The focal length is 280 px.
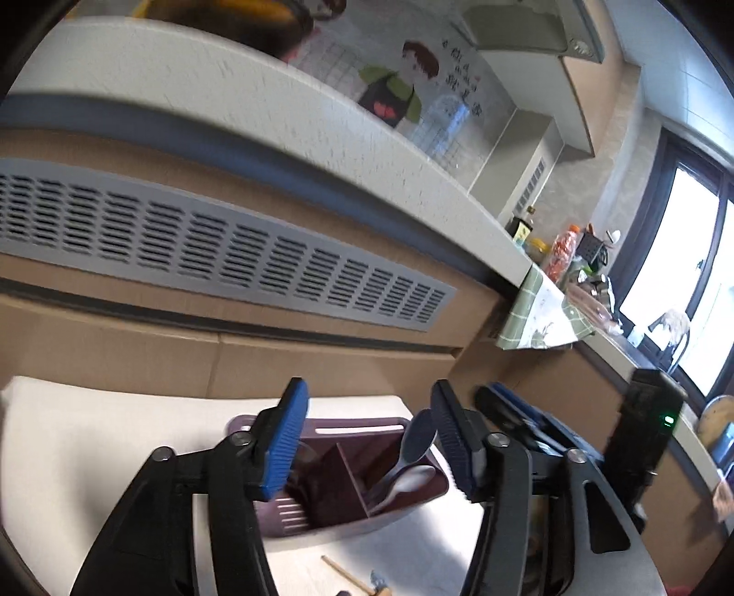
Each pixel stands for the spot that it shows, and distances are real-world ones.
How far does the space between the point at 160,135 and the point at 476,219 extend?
31.8 centimetres

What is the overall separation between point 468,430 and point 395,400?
41.6cm

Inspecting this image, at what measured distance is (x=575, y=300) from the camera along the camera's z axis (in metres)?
0.768

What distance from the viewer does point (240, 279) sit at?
0.227 m

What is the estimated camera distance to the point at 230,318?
0.799ft

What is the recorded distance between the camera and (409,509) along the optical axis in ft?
0.617

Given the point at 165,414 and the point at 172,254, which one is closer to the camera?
the point at 172,254

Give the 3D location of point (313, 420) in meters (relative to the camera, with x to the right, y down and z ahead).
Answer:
(-0.045, 0.092, 0.219)

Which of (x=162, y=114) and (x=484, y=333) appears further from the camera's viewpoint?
(x=484, y=333)

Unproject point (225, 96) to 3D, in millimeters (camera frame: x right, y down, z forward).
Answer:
(-86, -130, 119)

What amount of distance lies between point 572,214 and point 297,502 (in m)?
1.264

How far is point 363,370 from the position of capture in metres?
0.403

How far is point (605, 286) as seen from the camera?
69.9 cm

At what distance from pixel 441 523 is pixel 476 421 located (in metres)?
0.313

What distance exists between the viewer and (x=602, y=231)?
2.774 feet

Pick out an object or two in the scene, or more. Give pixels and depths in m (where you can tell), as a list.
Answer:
- white spoon [413,477]: 0.237 m
- white table [92,440]
- dark purple utensil caddy [367,440]: 0.240 m
- wooden stick [344,572]
- grey-blue spoon [419,438]: 0.251 m

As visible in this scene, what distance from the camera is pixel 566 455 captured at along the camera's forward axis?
62 millimetres

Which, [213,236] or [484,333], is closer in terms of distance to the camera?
[213,236]
